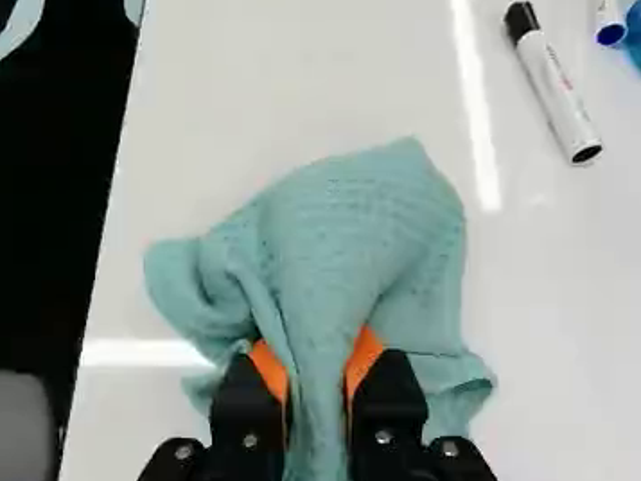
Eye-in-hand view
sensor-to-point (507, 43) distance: 300 mm
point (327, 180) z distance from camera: 152 mm
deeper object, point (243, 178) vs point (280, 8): point (280, 8)
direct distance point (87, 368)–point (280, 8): 260 mm
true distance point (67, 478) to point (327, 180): 171 mm
